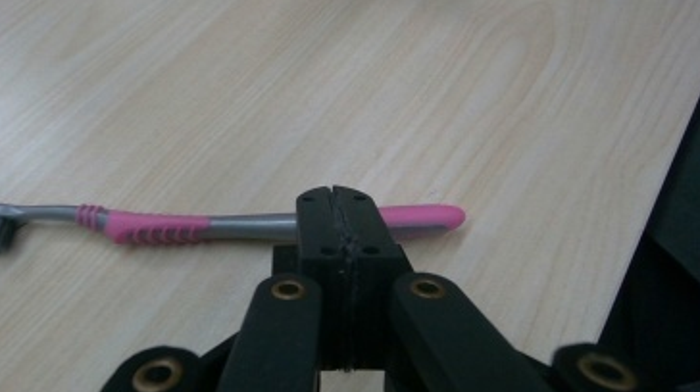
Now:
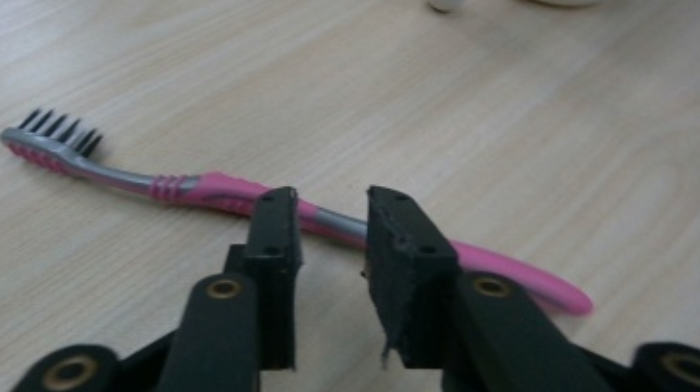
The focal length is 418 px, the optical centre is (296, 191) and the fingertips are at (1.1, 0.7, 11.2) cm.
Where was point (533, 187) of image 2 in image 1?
[406, 87]
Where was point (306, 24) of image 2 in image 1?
[201, 16]
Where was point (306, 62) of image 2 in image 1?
[205, 45]
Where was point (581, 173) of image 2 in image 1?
[444, 65]
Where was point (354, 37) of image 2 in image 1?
[242, 14]
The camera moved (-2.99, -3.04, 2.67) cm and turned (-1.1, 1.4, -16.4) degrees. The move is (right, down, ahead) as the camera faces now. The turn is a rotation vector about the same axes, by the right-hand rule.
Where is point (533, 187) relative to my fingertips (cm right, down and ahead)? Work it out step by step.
Match in image 1: (406, 87)
Lens distortion: small
Without the rotation = (406, 87) rotated by (1.1, -1.4, 16.4) degrees = (422, 113)
Disparity in x = 422 - 533 = -111 px
Pixels from centre = 422 - 296 = 126 px
Depth = (focal length · move right - pixels from centre · move ahead) / disparity = (418 · (-2.99) - 126 · 2.67) / (-111) = (-1249.82 - 336.42) / (-111) = -1586.24 / (-111) = 14.3 cm
Right of the camera = (x - centre x) · depth / focal length = (533 - 296) · 14.3 / 418 = 8.1 cm
Down from the camera = (y - centre y) · depth / focal length = (187 - 191) · 14.3 / 418 = -0.1 cm
Offset = (right, down, depth) - fingertips = (8.1, -0.1, 14.3) - (1.1, 0.7, 11.2) = (7.0, -0.8, 3.1) cm
Between the fingers? no
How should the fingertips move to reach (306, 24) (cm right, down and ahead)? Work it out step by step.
Match in image 1: (201, 16)
Lens distortion: small
Without the rotation = (201, 16) rotated by (1.1, -1.4, 16.4) degrees = (245, -16)
Disparity in x = 245 - 306 = -61 px
Pixels from centre = 245 - 296 = -51 px
Depth = (focal length · move right - pixels from centre · move ahead) / disparity = (418 · (-2.99) - (-51) · 2.67) / (-61) = (-1249.82 - (-136.17)) / (-61) = -1113.65 / (-61) = 18.3 cm
Right of the camera = (x - centre x) · depth / focal length = (306 - 296) · 18.3 / 418 = 0.4 cm
Down from the camera = (y - centre y) · depth / focal length = (24 - 191) · 18.3 / 418 = -7.3 cm
Offset = (right, down, depth) - fingertips = (0.4, -7.3, 18.3) - (1.1, 0.7, 11.2) = (-0.7, -8.0, 7.1) cm
Between the fingers? no
